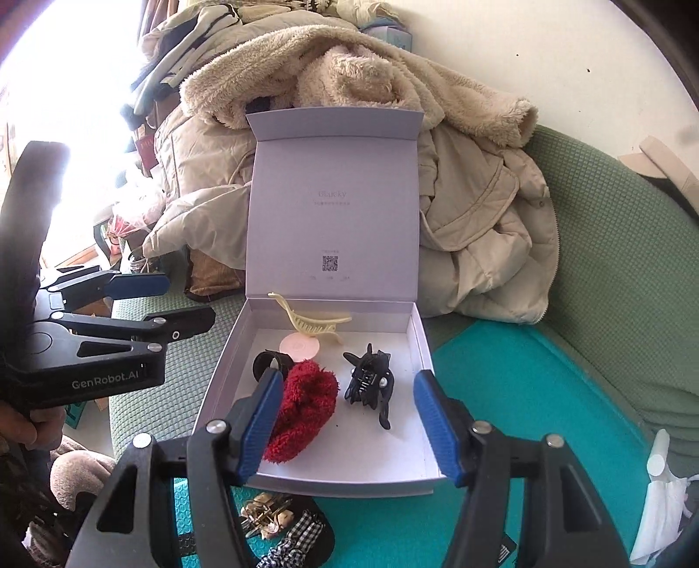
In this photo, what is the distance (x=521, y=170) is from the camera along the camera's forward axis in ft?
1.041

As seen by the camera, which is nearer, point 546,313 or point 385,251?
point 385,251

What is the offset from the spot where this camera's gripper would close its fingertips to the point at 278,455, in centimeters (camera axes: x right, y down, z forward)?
(-5.9, 9.2, 6.4)

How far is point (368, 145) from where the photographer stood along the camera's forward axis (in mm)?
321

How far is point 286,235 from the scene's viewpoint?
33.4 centimetres

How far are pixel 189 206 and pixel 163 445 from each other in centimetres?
35.7

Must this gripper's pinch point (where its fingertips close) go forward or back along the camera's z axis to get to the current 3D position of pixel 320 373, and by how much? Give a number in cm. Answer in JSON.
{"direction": "forward", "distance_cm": 12.6}

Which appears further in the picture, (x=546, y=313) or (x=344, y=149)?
(x=546, y=313)

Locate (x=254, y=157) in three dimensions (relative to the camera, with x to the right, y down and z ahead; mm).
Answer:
(-131, -205, 326)

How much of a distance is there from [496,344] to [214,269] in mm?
474

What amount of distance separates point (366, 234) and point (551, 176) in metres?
0.345

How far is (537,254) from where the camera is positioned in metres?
0.376

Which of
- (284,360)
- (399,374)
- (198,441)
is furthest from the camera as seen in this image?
(399,374)

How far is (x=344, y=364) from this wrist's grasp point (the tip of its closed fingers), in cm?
20.7

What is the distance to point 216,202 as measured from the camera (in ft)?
1.057

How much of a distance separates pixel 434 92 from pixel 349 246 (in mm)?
335

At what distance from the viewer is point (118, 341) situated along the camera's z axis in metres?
0.086

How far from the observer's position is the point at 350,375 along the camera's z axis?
31.8 centimetres

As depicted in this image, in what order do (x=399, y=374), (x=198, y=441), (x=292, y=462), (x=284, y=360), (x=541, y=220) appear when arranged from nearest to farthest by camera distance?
(x=198, y=441)
(x=292, y=462)
(x=284, y=360)
(x=399, y=374)
(x=541, y=220)

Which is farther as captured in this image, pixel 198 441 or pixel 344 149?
pixel 344 149

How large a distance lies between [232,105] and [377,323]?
0.412 meters

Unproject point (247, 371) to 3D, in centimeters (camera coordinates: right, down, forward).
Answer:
(-12.6, 8.8, 31.6)

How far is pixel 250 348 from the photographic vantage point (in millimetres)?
345

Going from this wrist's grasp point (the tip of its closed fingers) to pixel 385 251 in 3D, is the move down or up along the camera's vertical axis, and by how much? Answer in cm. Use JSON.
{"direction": "up", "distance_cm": 10.0}

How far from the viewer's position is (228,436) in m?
0.072

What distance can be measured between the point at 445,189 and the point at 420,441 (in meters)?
0.345

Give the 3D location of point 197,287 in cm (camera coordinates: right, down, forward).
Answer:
(-26.7, -2.5, 42.6)
